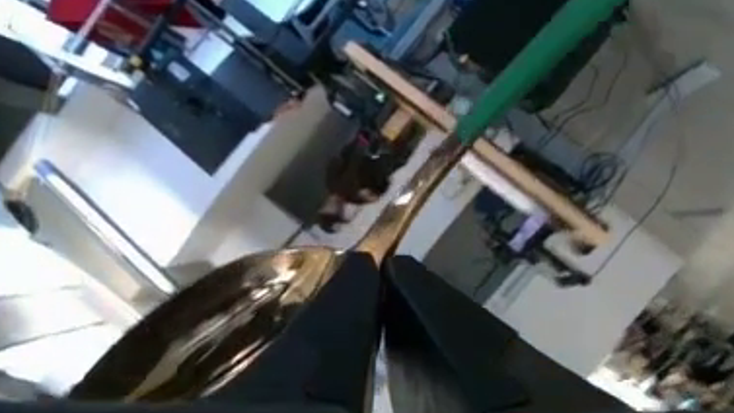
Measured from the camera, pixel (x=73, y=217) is 4.05 meters away.
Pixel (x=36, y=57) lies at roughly 3.90 meters from the camera.
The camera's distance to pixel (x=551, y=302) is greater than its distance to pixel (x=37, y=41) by 1.65 meters.
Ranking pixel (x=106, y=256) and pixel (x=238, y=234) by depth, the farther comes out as pixel (x=238, y=234).
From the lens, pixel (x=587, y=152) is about 2.65 meters away.
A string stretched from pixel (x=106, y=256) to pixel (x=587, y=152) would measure 3.01 meters.
